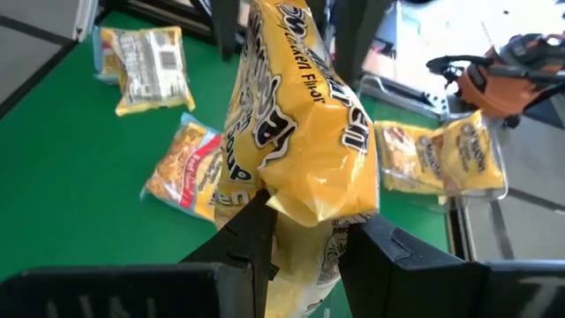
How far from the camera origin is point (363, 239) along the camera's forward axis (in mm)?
75

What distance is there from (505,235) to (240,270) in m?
2.039

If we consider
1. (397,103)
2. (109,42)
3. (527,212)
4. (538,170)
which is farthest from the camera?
(538,170)

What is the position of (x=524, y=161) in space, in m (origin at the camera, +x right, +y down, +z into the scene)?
(1.711, 0.012, 1.989)

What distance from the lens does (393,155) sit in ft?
1.632

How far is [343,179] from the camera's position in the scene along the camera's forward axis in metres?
0.076

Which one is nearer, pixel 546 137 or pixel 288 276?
pixel 288 276

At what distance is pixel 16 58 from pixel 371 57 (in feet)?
2.326

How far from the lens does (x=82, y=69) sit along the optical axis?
18.73 inches

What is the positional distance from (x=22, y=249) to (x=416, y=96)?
745 mm

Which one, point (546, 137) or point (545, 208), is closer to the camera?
point (545, 208)

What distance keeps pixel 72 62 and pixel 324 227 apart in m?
0.564

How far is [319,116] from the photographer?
8.3 centimetres

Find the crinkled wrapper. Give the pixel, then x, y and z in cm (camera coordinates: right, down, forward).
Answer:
[300,132], at (0.6, -0.8, 8.4)

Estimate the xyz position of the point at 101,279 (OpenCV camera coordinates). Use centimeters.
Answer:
(-2.1, 1.4, 3.4)

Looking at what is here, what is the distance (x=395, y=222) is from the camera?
0.484 meters

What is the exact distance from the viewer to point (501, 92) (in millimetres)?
2094

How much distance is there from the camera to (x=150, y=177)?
377 millimetres
